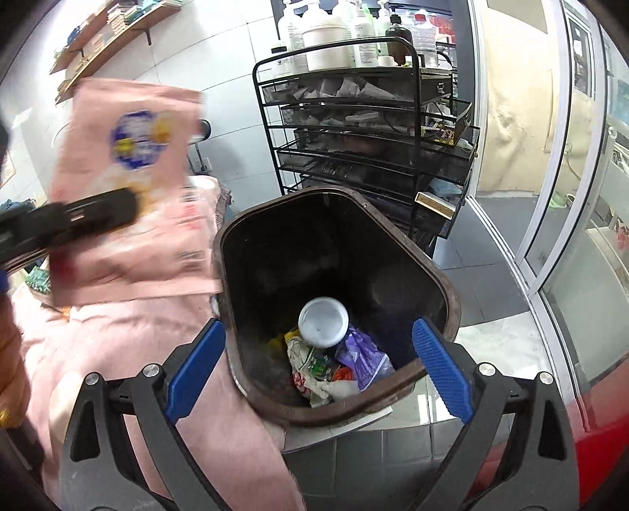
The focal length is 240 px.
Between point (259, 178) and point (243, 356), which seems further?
point (259, 178)

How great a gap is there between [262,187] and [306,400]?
1.275 meters

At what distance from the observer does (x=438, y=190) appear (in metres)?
0.584

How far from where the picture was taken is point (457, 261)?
3.312 feet

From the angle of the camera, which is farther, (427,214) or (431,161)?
(427,214)

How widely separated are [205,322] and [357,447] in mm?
685

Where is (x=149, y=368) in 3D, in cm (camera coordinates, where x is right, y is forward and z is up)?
(-6.1, 6.4, -4.1)

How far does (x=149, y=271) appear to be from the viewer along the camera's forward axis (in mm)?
108

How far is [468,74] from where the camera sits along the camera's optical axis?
0.840 meters

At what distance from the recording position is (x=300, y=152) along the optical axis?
663 mm

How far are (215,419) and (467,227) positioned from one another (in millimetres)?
1392

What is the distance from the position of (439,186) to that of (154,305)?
66.8 centimetres

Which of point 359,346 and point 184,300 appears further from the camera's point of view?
point 359,346

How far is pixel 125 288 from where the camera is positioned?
4.06 inches

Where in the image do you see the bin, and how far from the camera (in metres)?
(433, 275), 0.215 metres

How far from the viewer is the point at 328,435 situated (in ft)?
1.194

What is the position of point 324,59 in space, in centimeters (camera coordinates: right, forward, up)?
(1.1, 44.4, 46.9)

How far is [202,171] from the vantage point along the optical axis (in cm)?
125.7
